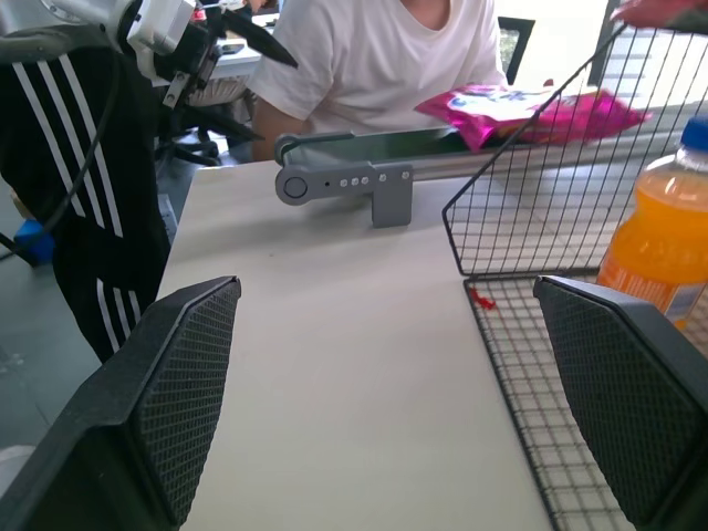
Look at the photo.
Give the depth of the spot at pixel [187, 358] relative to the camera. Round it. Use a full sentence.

The spot at pixel [187, 358] has a depth from the camera of 3 in.

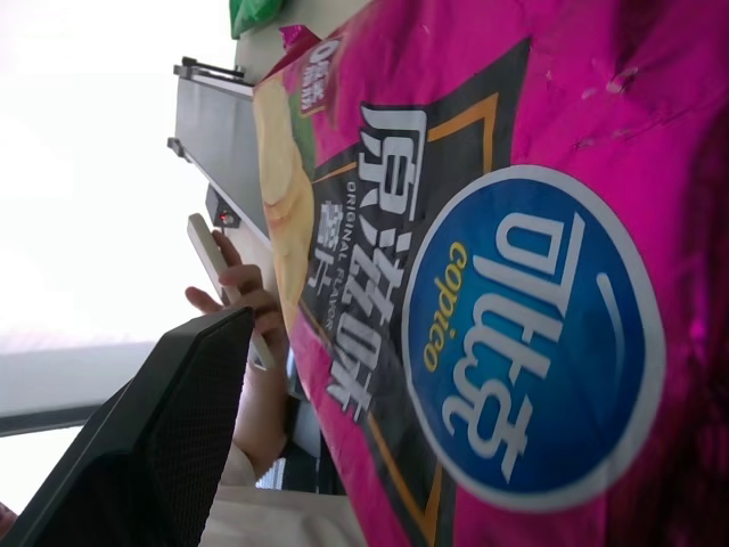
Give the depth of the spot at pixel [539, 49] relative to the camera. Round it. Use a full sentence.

The spot at pixel [539, 49] has a depth from the camera of 3 in.

